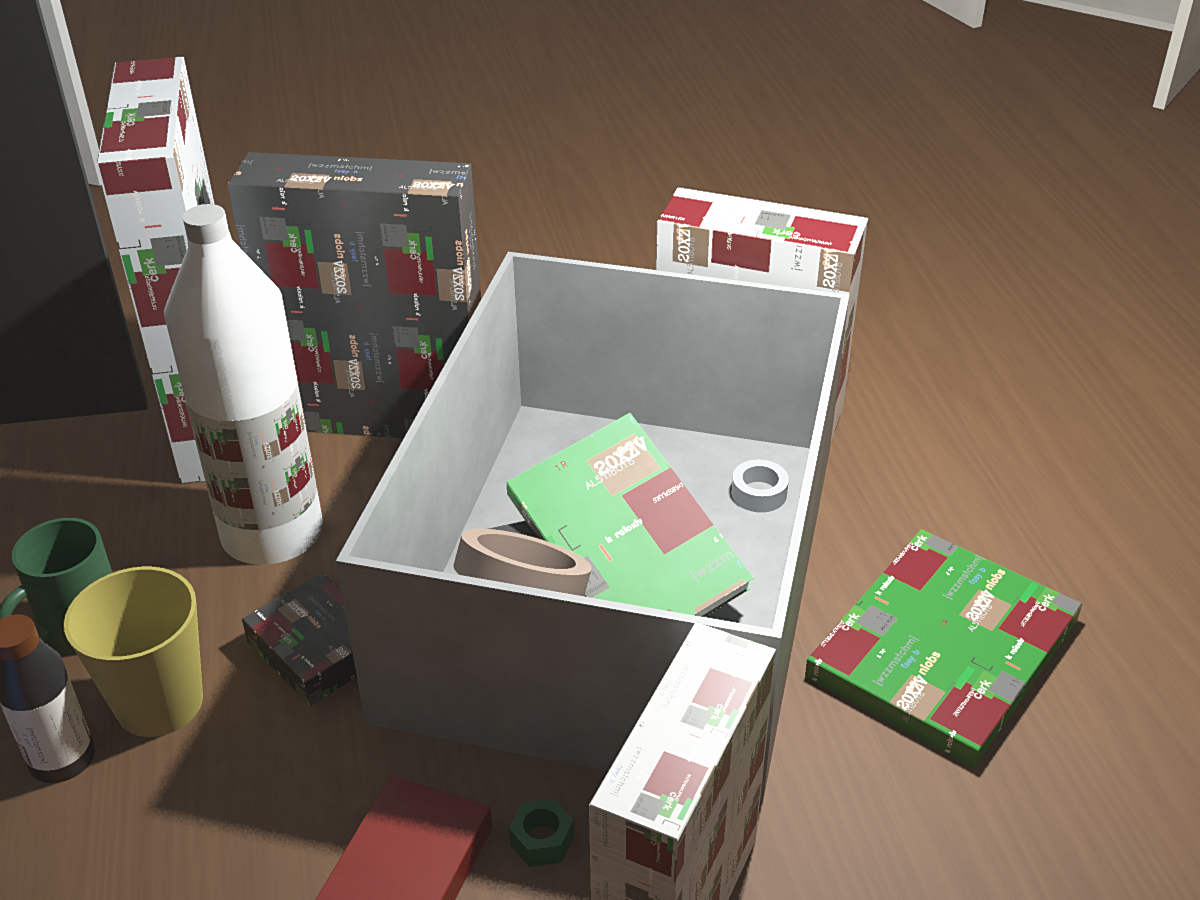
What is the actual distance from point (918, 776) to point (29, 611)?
71.4cm

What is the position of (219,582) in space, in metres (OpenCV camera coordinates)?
(-0.316, 0.110, 1.166)

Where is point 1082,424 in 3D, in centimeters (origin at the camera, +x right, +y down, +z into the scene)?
(45.3, -2.4, 131.7)

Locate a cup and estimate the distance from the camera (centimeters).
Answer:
[135,626], 106.0 centimeters

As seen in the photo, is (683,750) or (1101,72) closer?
(683,750)

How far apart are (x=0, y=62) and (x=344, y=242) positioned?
0.313 metres

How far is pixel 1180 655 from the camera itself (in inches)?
43.14

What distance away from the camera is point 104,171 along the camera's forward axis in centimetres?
106.2

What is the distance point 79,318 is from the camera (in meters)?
1.076

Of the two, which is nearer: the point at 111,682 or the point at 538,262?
the point at 111,682

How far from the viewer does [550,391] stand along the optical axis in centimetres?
132.1

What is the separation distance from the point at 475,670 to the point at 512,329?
0.391 meters

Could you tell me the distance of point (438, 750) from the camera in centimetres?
103.1

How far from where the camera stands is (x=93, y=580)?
107.5 centimetres

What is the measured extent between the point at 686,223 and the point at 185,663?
0.543 m

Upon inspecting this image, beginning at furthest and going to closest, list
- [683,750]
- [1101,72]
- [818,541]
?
[1101,72] > [818,541] > [683,750]

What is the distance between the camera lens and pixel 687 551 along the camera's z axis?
110.3 centimetres

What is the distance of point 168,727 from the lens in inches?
40.94
